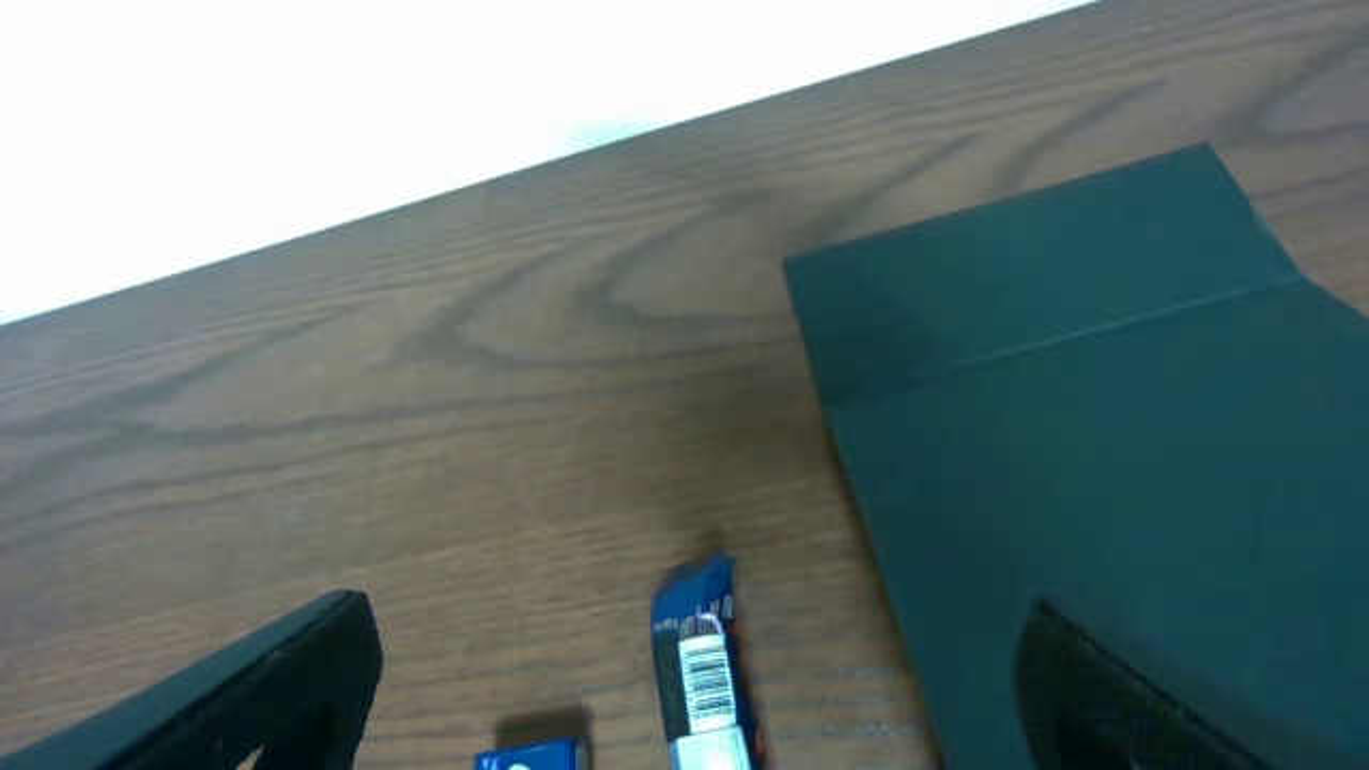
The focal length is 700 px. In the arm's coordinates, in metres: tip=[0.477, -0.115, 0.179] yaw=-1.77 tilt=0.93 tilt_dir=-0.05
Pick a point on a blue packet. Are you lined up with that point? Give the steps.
Blue packet: pixel (696, 653)
Going straight down, the gripper lands at: (780, 695)
Gap right in the image: about -0.027 m
Gap up in the image: about 0.012 m
Image right, in the arm's axes = (cos(yaw), sin(yaw)) = (cos(-1.77), sin(-1.77)) = (-0.198, -0.980)
Image up, in the arm's axes = (-sin(yaw), cos(yaw)) = (0.980, -0.198)
Move = gap right * image right + gap up * image up = -0.027 * (-0.198, -0.980) + 0.012 * (0.980, -0.198) = (0.017, 0.024) m
Target = tip + move = (0.477, -0.115) + (0.017, 0.024) = (0.494, -0.091) m
Distance to move = sqrt(0.017^2 + 0.024^2) = 0.029 m
Lined up (within 0.02 m)? 0.029 >= 0.02, so no
